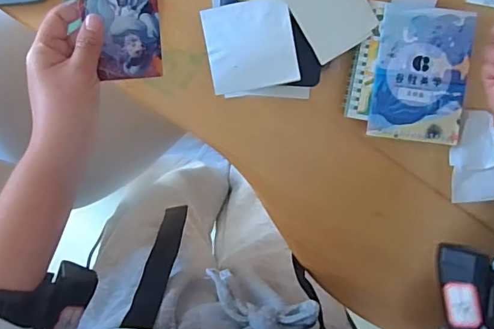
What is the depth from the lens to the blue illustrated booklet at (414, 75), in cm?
42.7
